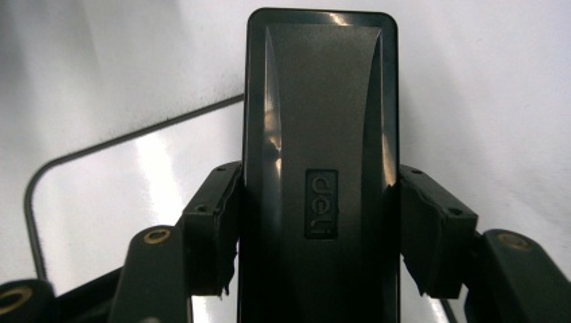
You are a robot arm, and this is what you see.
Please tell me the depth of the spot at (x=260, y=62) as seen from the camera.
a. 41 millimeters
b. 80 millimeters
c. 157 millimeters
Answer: b
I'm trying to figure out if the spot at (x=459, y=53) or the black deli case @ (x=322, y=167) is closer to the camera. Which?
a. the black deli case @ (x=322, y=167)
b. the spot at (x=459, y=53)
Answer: a
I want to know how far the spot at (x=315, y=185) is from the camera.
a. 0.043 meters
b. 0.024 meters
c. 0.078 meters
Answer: c
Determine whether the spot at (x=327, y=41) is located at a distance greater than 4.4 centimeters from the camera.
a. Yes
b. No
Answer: a
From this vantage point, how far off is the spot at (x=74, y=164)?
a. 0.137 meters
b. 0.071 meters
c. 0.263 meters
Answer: a
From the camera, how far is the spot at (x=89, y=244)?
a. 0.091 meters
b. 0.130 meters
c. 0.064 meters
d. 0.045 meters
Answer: b
